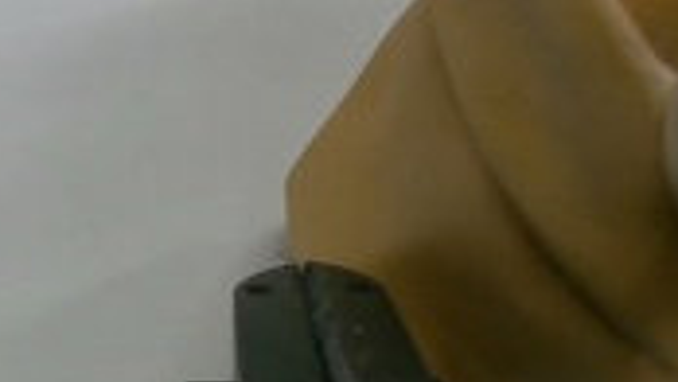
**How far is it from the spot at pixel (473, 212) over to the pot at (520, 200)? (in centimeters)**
0.8 cm.

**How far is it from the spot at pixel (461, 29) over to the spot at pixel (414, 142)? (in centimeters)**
1.4 cm.

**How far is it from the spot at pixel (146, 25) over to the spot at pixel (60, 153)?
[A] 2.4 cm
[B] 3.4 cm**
[B]

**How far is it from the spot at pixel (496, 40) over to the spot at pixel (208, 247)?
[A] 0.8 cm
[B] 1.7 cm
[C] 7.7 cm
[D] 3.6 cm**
[C]

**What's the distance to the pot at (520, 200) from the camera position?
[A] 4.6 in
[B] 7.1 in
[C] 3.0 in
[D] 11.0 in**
[C]

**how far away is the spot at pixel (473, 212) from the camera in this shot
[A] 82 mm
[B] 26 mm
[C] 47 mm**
[A]

